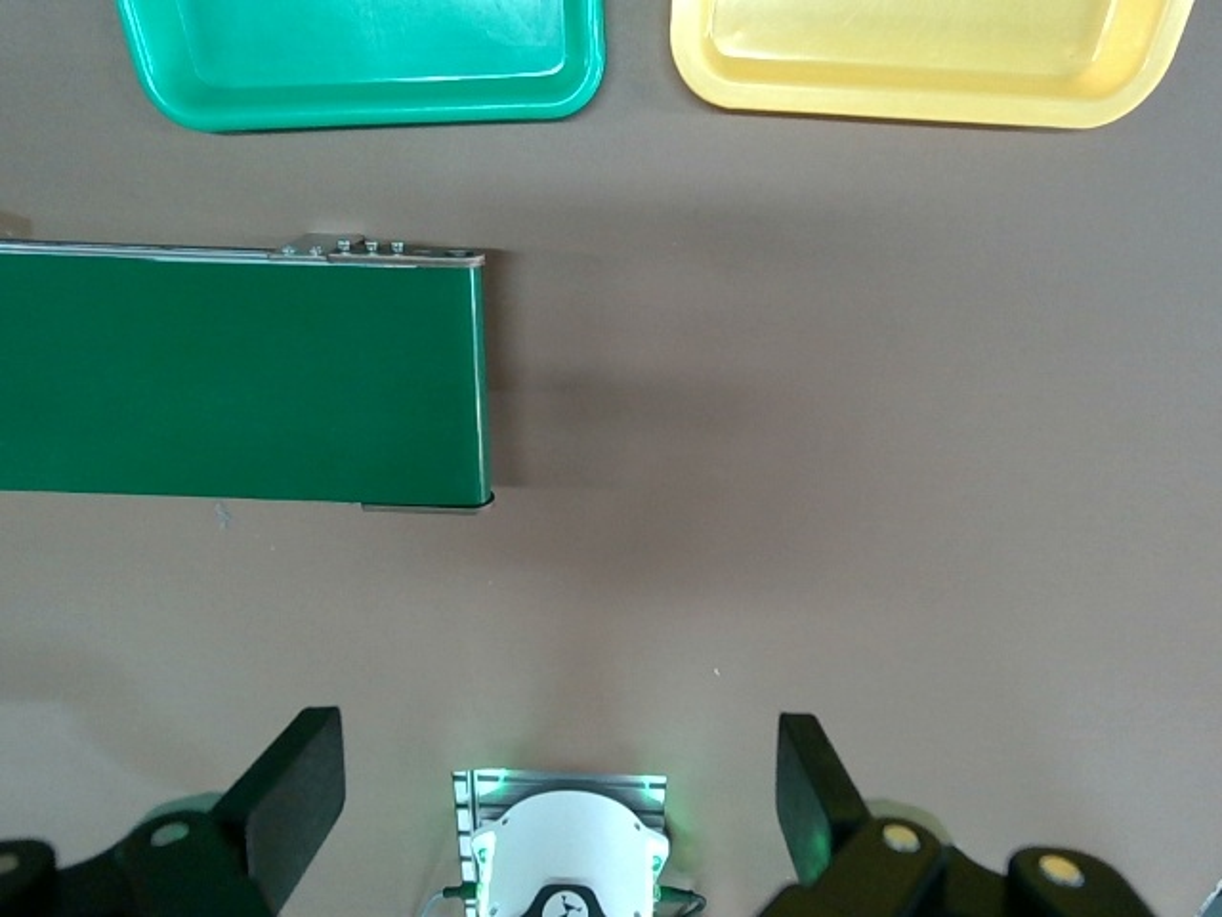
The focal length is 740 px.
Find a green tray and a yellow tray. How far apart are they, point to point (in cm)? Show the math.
Green tray: pixel (222, 65), depth ≈ 41.4 cm
Yellow tray: pixel (982, 62), depth ≈ 41.0 cm
Offset in the image plane ≈ 42.8 cm
Depth offset = 41.4 - 41.0 = 0.4 cm
Straight-line distance = √(offset in the image plane² + depth offset²) = √(42.8² + 0.4²) = 42.8 cm
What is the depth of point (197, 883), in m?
0.094
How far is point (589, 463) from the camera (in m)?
0.528
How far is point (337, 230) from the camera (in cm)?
45.6
